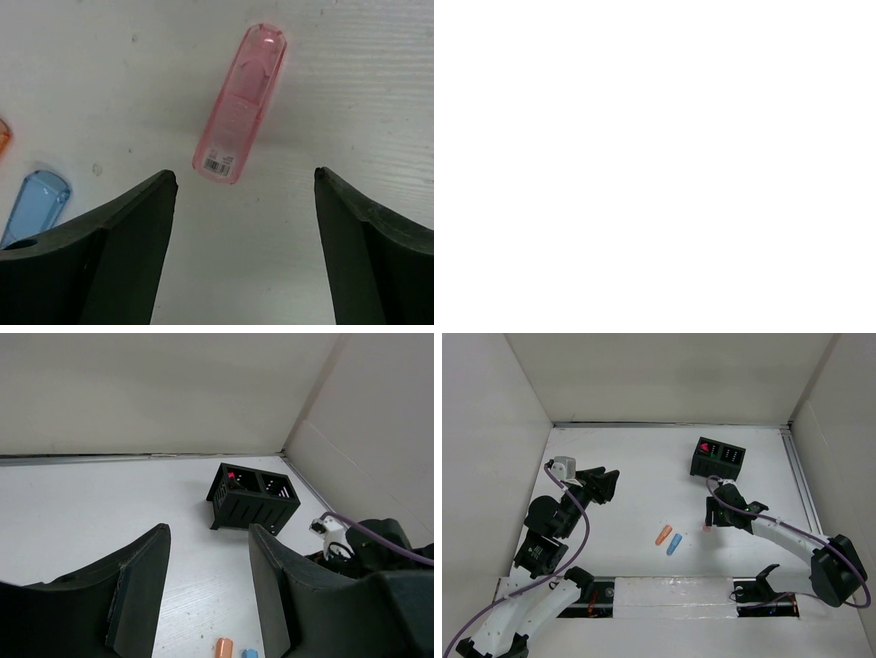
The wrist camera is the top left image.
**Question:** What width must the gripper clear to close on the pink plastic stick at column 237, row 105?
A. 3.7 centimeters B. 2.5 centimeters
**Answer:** B. 2.5 centimeters

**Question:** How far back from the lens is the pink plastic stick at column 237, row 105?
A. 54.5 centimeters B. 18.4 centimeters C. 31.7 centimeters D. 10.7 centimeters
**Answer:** B. 18.4 centimeters

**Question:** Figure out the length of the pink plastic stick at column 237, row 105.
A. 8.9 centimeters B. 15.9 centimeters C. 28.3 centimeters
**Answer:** A. 8.9 centimeters

